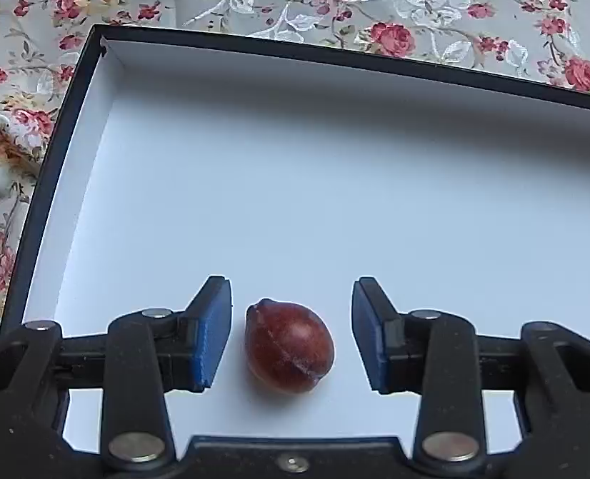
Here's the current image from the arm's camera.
Input: How far is the spot at pixel (285, 256) from me, looking through this camera?
Output: Approximately 0.248 meters.
Input: The spot at pixel (208, 125) vs the spot at pixel (68, 477), which is nearer the lens?
Output: The spot at pixel (68, 477).
Input: How far away from the viewer does the spot at pixel (338, 174) sit?
Output: Approximately 0.253 meters.
Input: Which is more close to camera, the spot at pixel (113, 273) or the spot at pixel (542, 87)?
Output: The spot at pixel (542, 87).
Input: How far is the spot at pixel (530, 158) from me, looking through this camera?
Output: Approximately 0.246 meters.
Input: Using depth, how far is the spot at pixel (285, 256) from the spot at pixel (542, 87)?
Output: Approximately 0.142 meters.
